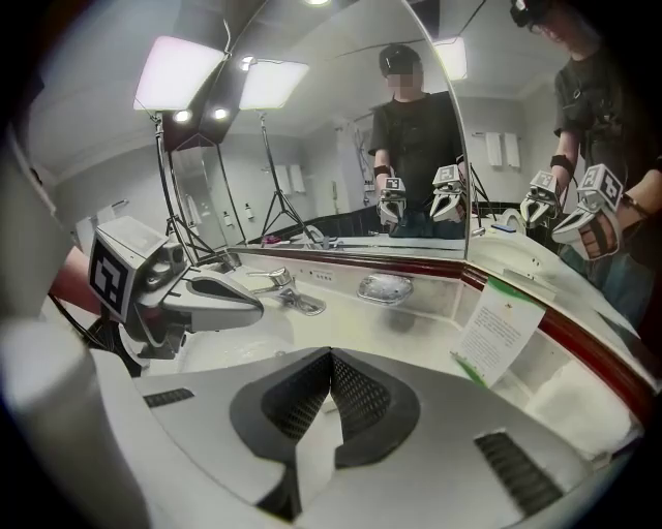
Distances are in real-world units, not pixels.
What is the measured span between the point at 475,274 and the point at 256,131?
2.25 metres

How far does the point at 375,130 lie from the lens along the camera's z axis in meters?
0.68

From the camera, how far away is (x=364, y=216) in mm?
2290

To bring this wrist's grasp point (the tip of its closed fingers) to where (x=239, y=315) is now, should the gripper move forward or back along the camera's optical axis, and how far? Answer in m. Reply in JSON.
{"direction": "forward", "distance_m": 0.038}

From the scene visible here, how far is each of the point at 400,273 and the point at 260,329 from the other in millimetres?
393

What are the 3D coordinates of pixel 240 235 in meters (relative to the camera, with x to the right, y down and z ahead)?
(-1.011, -0.342, 1.509)

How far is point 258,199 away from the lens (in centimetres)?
154.9

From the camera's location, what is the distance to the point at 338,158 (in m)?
1.74

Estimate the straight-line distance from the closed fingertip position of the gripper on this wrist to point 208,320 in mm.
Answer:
118

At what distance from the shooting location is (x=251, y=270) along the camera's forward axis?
34.84 inches

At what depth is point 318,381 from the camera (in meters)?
0.09

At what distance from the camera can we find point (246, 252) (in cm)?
87.2

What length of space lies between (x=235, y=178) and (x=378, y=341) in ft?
6.16

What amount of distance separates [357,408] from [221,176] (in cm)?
193.0

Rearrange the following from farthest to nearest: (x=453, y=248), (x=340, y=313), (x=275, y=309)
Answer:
1. (x=453, y=248)
2. (x=275, y=309)
3. (x=340, y=313)

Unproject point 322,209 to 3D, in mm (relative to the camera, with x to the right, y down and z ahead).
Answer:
(-175, -839, 2176)

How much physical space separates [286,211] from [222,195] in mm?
945

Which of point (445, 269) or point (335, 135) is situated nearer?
point (445, 269)

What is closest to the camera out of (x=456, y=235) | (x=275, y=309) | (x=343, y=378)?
(x=343, y=378)

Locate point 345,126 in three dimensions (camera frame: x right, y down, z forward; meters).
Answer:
(0.154, -1.848, 1.628)

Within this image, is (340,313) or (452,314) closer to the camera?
(452,314)

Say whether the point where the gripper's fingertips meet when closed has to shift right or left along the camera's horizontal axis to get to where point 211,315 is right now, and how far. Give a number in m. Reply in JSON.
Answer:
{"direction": "left", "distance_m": 0.114}

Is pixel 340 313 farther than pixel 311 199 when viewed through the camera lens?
No

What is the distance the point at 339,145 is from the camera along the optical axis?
166.7 cm

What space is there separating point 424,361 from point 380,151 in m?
0.93

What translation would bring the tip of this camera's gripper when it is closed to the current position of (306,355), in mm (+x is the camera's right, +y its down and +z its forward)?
(-11, 6, -12)

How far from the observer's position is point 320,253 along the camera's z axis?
0.46 meters
